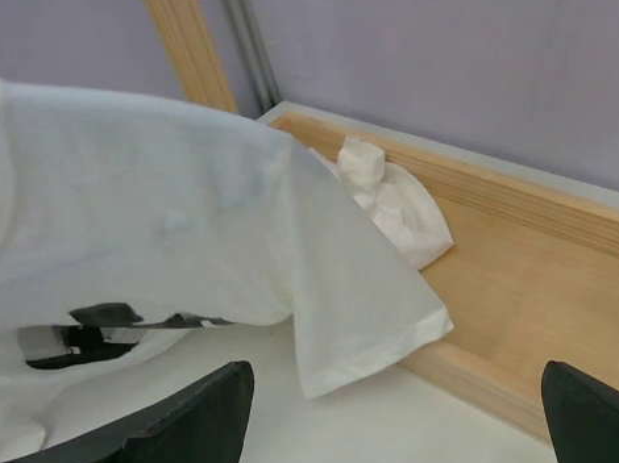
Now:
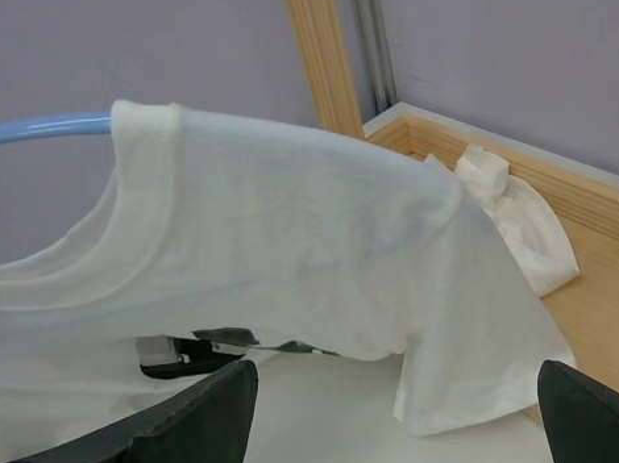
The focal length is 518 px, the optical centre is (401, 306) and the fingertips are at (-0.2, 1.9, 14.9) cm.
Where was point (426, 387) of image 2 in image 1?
[308, 342]
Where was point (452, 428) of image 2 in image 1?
[343, 383]
